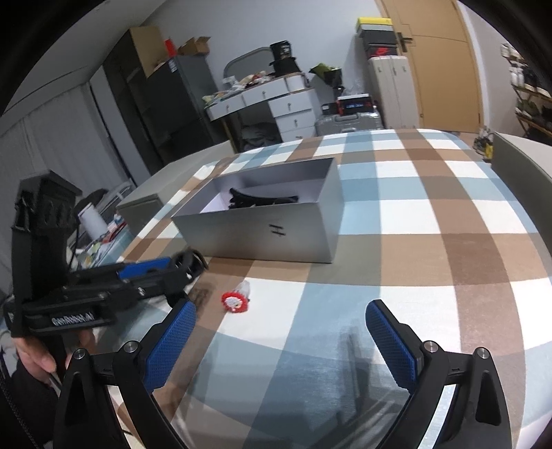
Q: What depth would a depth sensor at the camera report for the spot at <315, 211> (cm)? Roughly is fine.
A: 16 centimetres
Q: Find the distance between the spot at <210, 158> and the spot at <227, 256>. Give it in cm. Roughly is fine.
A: 51 centimetres
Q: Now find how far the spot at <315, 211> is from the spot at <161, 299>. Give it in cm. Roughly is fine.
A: 20 centimetres
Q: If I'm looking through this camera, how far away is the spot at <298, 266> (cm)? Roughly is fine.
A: 20 centimetres
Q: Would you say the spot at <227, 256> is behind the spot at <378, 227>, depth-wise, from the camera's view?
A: yes
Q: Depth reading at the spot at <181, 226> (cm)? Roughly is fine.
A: 23 centimetres
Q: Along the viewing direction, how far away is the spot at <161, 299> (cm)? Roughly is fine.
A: 22 centimetres
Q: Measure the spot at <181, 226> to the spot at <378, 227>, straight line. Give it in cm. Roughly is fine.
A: 22 centimetres
